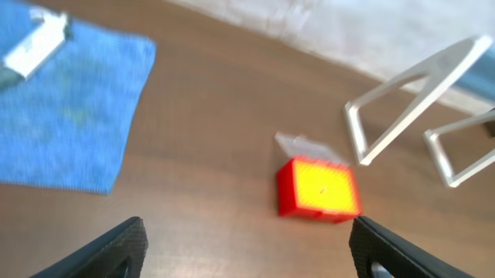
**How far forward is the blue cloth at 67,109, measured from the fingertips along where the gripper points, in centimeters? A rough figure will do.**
Estimated 26 cm.

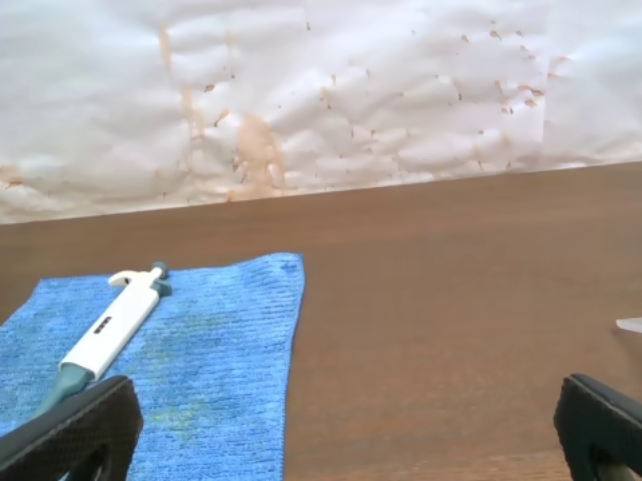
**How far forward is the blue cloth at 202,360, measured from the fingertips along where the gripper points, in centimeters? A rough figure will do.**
Estimated 19 cm.

